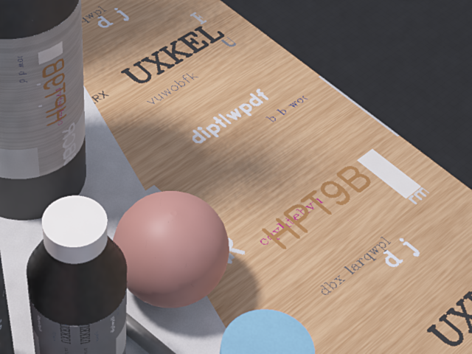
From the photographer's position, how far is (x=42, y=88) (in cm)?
55.6

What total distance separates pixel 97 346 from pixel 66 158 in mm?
135

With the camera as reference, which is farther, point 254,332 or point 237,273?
point 237,273

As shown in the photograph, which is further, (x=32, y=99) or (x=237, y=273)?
(x=237, y=273)

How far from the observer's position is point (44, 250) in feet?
1.608

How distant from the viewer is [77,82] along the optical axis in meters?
0.583

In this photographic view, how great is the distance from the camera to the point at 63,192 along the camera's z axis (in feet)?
2.080

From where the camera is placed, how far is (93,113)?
0.699m

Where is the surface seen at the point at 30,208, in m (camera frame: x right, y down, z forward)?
(-0.125, 0.019, 0.629)

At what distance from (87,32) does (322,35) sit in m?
1.284

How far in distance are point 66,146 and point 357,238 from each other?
0.191 metres

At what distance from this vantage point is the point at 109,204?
0.651m

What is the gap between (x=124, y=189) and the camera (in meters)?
0.659

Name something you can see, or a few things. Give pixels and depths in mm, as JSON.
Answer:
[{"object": "bottle", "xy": [77, 282], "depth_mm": 488}]

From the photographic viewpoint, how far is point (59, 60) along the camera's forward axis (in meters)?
0.551

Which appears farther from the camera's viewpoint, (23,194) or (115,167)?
(115,167)

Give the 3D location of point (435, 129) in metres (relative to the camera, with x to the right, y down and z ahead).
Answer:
(0.359, -0.086, 1.862)

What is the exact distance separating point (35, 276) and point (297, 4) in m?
1.615
